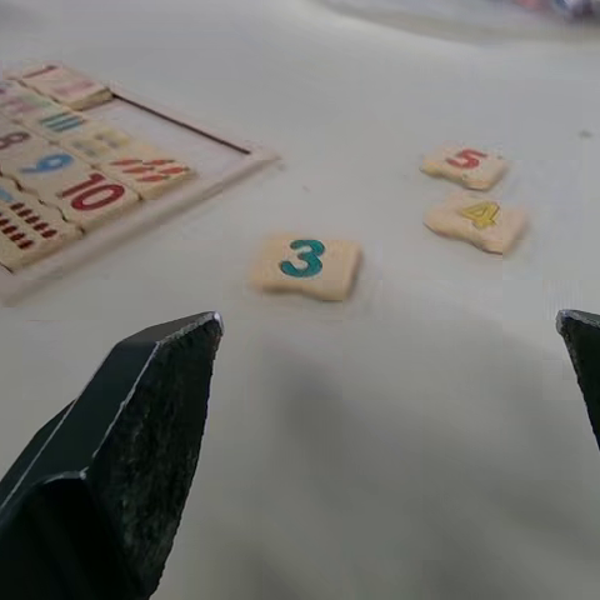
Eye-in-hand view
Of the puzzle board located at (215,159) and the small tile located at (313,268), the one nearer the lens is the small tile.
